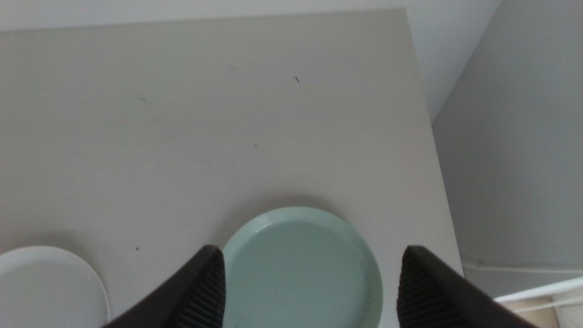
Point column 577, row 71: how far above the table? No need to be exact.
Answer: Its height is 6 cm.
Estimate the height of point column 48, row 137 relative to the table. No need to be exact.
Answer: Its height is 0 cm.
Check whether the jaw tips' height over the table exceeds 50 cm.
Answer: no
